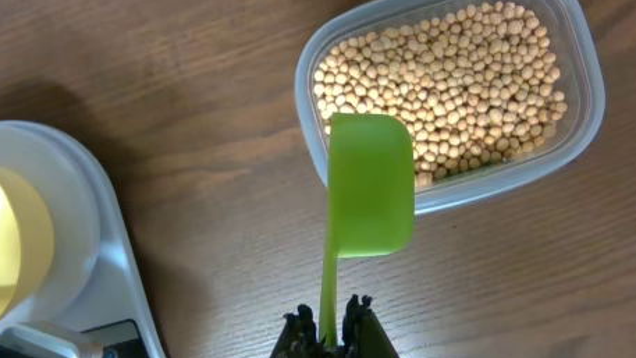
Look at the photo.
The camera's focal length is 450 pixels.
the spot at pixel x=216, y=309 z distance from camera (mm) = 333
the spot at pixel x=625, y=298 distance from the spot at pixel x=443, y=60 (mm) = 209
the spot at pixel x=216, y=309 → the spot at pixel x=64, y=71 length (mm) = 213
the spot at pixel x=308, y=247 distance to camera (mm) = 327
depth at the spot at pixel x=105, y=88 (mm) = 339
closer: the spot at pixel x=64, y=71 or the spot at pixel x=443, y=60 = spot at pixel x=443, y=60
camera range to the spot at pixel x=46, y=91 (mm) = 343
